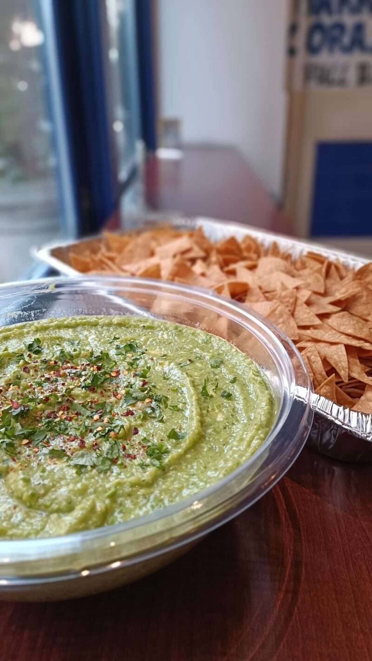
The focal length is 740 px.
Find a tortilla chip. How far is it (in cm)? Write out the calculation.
Position in the image: (335, 358)
Edges: (322, 342), (348, 374)
Span in the image = sqrt((348 - 322)^2 + (374 - 342)^2) = 41 px
True span: about 4.5 cm
Depth = focal length * true span / span in the image = 740 * 4.5 / 41 = 81.2 cm
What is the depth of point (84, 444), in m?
0.684
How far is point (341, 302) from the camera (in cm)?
92.1
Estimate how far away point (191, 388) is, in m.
0.752
